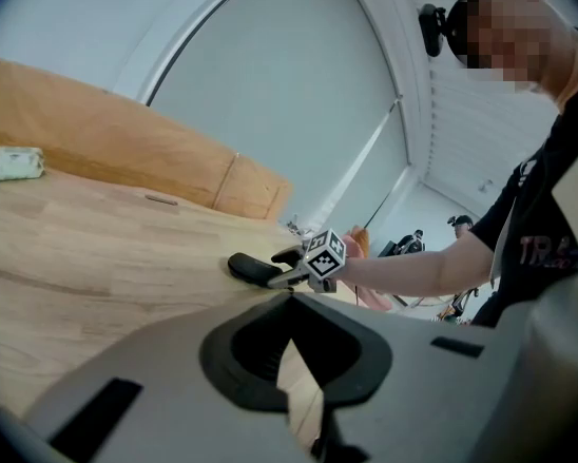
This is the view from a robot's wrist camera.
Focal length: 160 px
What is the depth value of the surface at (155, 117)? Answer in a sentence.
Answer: The surface at (155, 117) sits 33.7 centimeters from the camera.
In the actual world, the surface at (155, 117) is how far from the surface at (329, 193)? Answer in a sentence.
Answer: The segment joining the surface at (155, 117) and the surface at (329, 193) has a length of 154.8 centimeters.
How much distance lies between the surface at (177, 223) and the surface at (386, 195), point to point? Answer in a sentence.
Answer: The surface at (177, 223) and the surface at (386, 195) are 336.3 centimeters apart.
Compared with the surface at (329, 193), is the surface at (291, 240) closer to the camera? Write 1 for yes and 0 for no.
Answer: 1
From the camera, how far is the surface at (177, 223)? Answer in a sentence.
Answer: The scene depth at the surface at (177, 223) is 42.2 centimeters.
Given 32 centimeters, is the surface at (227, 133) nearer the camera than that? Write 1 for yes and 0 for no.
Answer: 0
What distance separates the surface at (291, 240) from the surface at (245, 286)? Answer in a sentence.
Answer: The surface at (291, 240) and the surface at (245, 286) sit about 48.1 centimeters from each other.
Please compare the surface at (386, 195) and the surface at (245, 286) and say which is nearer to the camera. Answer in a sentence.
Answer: Of the surface at (386, 195) and the surface at (245, 286), the shallower in depth is the surface at (245, 286).
